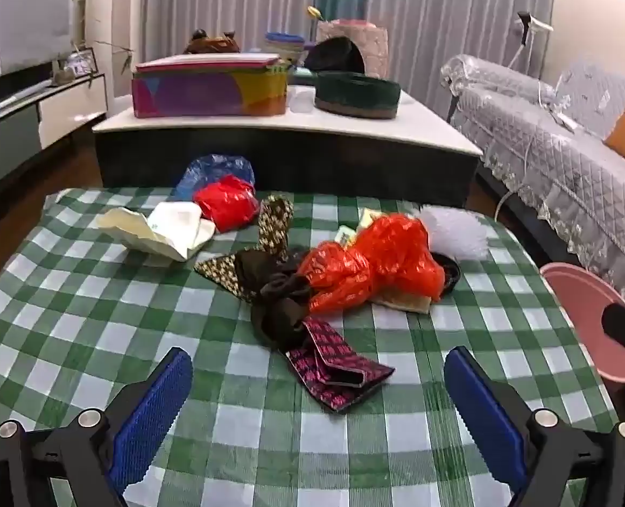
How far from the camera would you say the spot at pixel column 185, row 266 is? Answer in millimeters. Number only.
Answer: 324
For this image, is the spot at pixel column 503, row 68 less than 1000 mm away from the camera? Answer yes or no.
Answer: no
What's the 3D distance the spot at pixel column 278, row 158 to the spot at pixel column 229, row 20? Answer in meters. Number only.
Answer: 1.97
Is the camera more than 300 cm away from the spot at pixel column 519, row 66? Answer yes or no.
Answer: no
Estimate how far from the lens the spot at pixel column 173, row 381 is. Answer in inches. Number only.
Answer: 4
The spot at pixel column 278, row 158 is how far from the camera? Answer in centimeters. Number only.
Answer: 43
